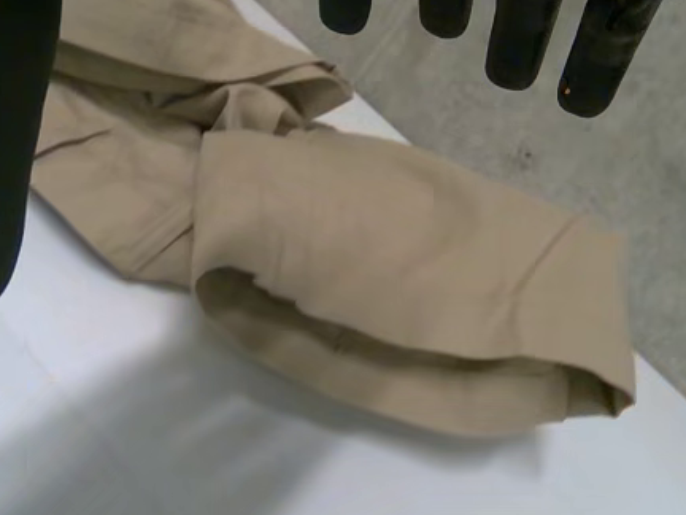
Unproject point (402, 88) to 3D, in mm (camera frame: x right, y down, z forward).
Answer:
(67, -193, 715)

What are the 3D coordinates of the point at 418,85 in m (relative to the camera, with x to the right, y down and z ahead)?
(0.084, -0.194, 0.705)

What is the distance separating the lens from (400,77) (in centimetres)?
71.1

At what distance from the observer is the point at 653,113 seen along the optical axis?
60.8 centimetres

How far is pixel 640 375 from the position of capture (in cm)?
62.6

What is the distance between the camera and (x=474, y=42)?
665 millimetres

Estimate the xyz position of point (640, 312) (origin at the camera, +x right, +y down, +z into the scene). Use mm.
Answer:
(311, 57, 662)

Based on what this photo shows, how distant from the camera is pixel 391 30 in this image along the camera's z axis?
703 millimetres

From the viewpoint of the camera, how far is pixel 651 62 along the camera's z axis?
0.598 m

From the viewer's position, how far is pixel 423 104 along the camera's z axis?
0.708 m

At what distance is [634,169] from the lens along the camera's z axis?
0.628m

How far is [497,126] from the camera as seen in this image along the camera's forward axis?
67.8 centimetres
